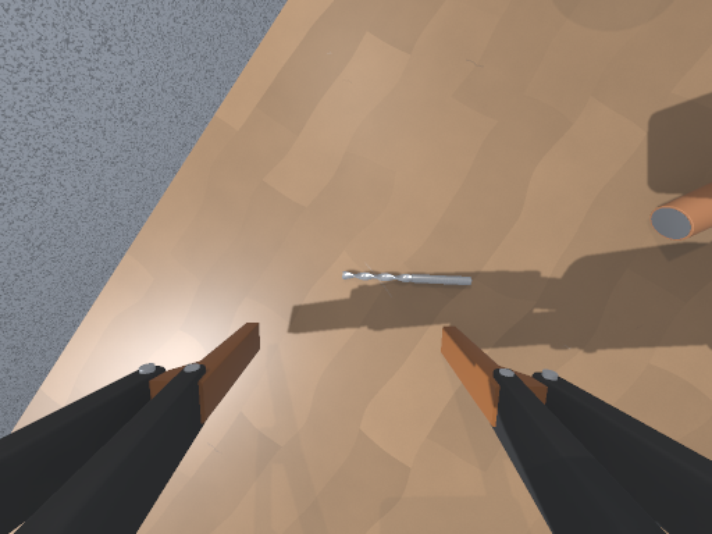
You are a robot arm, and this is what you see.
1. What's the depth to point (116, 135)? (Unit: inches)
16.9 in
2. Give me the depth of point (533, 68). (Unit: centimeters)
15.1 cm
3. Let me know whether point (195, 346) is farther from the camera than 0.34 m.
nope
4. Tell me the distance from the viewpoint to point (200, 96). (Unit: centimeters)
50.7 cm
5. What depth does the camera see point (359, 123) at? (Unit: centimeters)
16.3 cm
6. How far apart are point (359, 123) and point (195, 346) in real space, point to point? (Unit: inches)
6.6 in
